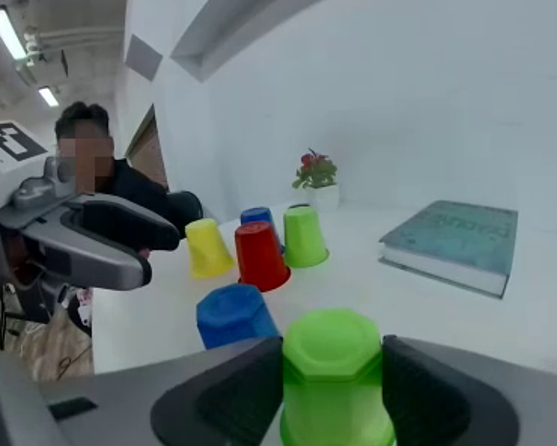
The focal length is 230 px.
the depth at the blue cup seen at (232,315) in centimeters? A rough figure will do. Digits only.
14

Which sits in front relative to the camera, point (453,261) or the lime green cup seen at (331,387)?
lime green cup seen at (331,387)

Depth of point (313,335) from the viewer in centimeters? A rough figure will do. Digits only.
11

